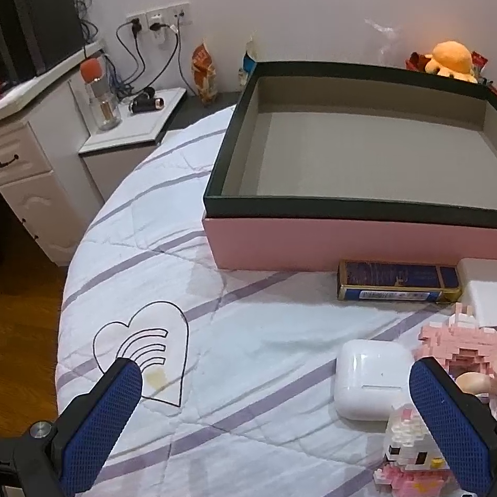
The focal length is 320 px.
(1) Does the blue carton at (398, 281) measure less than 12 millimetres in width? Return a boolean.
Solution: false
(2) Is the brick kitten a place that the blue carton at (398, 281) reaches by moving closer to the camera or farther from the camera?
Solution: closer
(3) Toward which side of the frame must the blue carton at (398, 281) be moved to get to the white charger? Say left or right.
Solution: right
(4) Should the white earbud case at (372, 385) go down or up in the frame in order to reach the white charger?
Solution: up
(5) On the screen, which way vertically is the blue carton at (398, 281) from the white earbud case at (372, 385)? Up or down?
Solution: up
